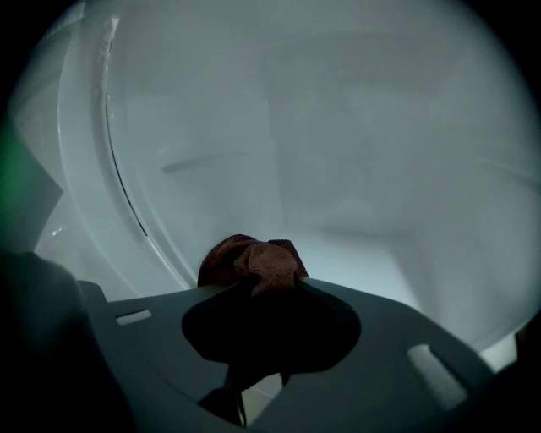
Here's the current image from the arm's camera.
camera depth of point [282, 236] - 8.8 inches
camera depth of the bunched brown cloth @ [253, 258] - 3.7 inches
camera depth of point [230, 281] - 3.3 inches
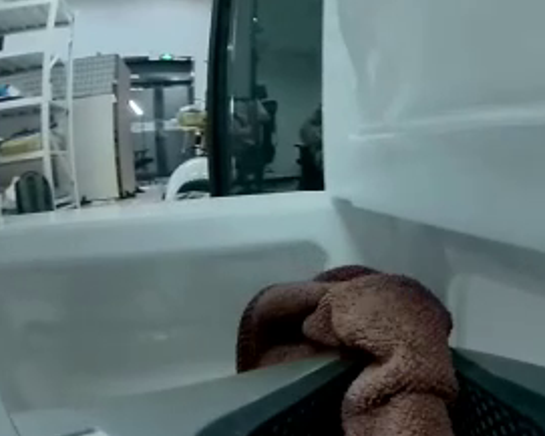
camera depth of the brown cloth @ [385, 398] - 2.7 inches
camera depth of point [256, 15] - 25.3 inches
camera depth of point [286, 7] - 24.0 inches
